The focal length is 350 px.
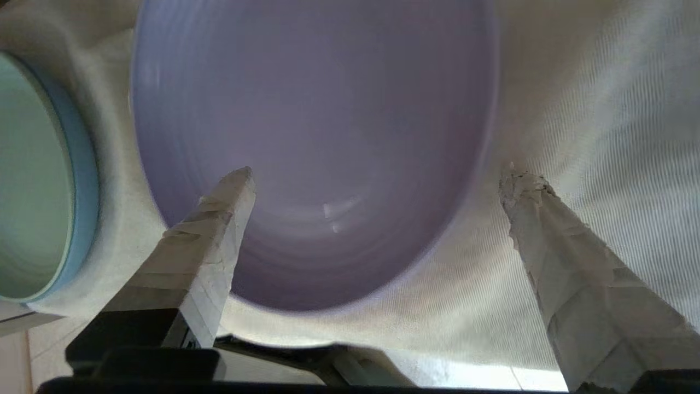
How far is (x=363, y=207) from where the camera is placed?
16.1 centimetres

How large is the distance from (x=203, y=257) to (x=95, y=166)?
21.3 cm

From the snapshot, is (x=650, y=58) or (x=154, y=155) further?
(x=154, y=155)

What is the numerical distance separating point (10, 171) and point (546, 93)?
1.262 ft

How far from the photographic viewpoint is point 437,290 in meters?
0.143

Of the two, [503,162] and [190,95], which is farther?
[190,95]

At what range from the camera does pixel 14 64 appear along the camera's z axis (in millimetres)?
236

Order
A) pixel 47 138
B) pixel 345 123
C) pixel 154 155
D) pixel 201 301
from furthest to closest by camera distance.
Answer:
pixel 47 138, pixel 154 155, pixel 345 123, pixel 201 301

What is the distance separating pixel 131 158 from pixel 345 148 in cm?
16.9

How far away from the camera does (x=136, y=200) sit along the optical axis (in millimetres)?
241

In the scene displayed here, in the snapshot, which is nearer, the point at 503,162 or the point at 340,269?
the point at 503,162

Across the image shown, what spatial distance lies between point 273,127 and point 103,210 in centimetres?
15.5

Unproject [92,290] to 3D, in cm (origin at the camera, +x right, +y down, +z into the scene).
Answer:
(-19.3, 6.8, 25.7)

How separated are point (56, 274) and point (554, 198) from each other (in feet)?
1.001

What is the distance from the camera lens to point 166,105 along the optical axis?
199mm

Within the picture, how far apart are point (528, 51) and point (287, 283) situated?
142 mm

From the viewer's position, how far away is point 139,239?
0.244m

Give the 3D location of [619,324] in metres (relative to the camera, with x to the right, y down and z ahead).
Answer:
(0.049, 0.023, 0.063)

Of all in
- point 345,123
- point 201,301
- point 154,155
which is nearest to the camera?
point 201,301

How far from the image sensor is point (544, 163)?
119mm

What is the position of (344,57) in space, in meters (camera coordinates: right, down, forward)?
(-0.004, -0.062, 0.154)

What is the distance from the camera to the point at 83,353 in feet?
0.205

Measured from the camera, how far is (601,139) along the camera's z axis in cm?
11.0
